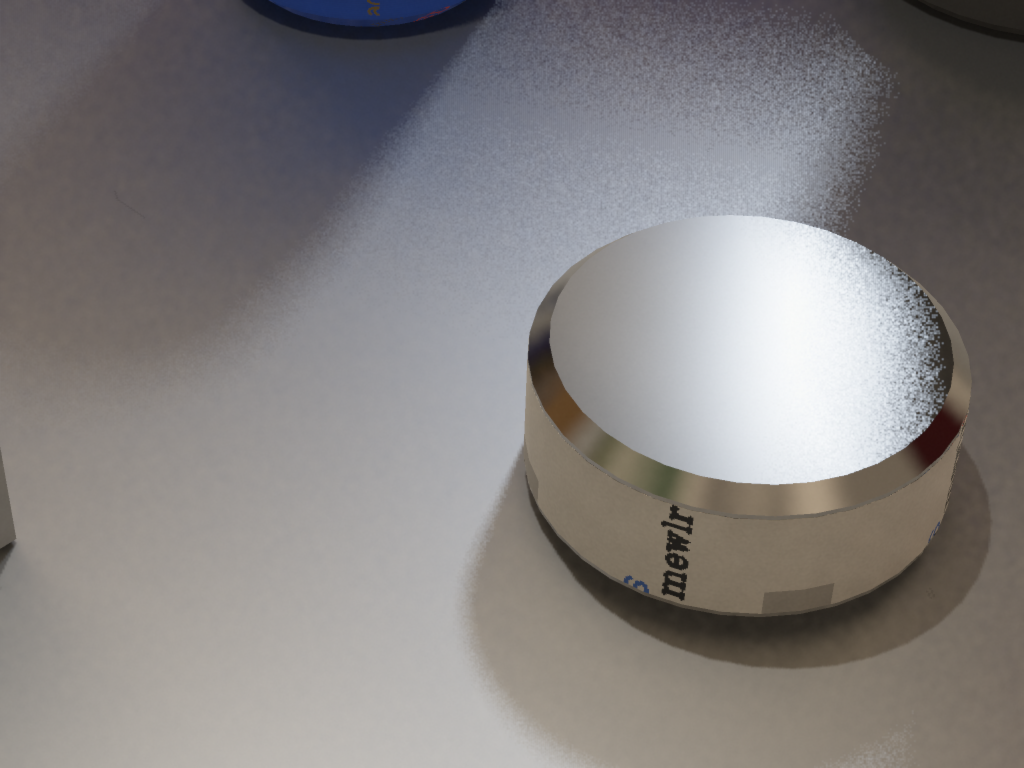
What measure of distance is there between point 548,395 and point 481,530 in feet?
0.114

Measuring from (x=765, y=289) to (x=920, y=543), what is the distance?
2.27 inches

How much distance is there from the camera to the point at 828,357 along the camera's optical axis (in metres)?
0.436

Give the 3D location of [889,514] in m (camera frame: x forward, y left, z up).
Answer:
(0.421, -0.069, -0.024)

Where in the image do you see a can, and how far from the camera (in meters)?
(743, 415), 0.424 meters

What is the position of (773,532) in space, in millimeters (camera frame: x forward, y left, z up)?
(414, -47, -27)

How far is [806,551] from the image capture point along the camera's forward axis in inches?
16.46

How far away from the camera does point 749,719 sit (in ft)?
1.366

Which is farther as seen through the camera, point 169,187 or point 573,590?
point 169,187

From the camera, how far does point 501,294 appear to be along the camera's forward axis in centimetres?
50.2

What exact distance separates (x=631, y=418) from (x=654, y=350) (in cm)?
2.0

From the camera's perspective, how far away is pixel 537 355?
0.438 m

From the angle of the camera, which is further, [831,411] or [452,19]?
[452,19]

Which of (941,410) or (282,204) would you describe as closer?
(941,410)

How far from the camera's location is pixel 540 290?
503 millimetres

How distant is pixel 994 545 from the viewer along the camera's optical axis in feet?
1.476

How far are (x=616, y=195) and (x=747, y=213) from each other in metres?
0.030

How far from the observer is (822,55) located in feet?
1.875
